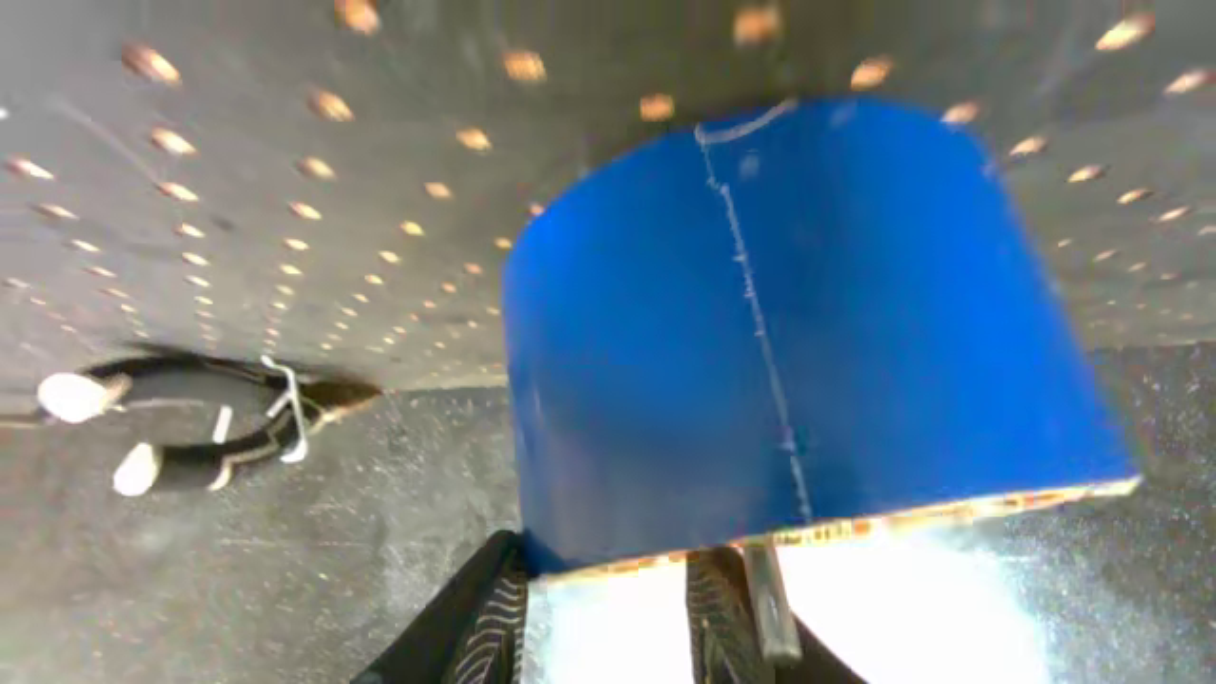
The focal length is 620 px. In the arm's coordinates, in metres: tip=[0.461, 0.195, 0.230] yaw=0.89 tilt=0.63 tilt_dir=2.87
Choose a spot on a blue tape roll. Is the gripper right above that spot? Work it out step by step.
Blue tape roll: at (798, 325)
Spot straight below the gripper: (606, 538)
Offset right in the picture ≈ 0.028 m
Offset up in the picture ≈ 0.032 m
Picture right, in the arm's axes = (cos(yaw), sin(yaw)) = (cos(0.89), sin(0.89)) = (0.629, 0.777)
Picture up, in the arm's axes = (-sin(yaw), cos(yaw)) = (-0.777, 0.629)
Move = offset right × picture right + offset up × picture up = 0.028 × (0.629, 0.777) + 0.032 × (-0.777, 0.629) = (-0.007, 0.042) m
New position = tip + move = (0.461, 0.195) + (-0.007, 0.042) = (0.454, 0.237) m
Length of the move = √((-0.007)² + 0.042²) = 0.043 m
Lined up (within 0.02 m)? 0.043 ≥ 0.02, so no
